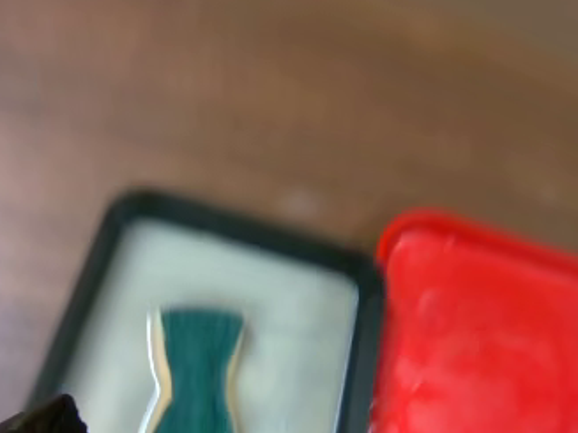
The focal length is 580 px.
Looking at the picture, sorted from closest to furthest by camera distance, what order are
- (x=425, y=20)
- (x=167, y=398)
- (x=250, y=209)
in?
1. (x=167, y=398)
2. (x=250, y=209)
3. (x=425, y=20)

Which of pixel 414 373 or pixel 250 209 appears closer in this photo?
pixel 414 373

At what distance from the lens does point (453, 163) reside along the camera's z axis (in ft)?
1.615

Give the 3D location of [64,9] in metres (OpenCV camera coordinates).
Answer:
(-0.168, -0.158, 0.467)

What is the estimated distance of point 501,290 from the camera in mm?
445

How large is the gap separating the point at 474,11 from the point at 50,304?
1.507 feet

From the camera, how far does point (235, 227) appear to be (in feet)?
1.295

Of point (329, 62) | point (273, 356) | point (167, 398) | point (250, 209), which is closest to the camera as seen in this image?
point (167, 398)

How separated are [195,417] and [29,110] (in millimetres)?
242

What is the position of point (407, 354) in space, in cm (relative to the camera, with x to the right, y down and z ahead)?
(8.6, 10.0, 40.7)

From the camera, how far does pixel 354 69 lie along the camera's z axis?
51.0cm

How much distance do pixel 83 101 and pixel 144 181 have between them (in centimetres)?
7.5

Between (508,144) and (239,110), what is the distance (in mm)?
250

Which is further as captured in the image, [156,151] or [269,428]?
[156,151]

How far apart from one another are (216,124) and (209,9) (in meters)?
0.115

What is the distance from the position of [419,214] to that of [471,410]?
0.152 meters

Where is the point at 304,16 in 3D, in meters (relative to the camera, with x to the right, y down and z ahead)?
(0.016, -0.180, 0.523)

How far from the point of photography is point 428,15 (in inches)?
22.15

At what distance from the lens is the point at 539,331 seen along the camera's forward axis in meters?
0.438

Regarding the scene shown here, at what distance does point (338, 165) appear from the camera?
0.464 meters

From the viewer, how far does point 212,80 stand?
0.471m

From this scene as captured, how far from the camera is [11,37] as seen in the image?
0.446 meters
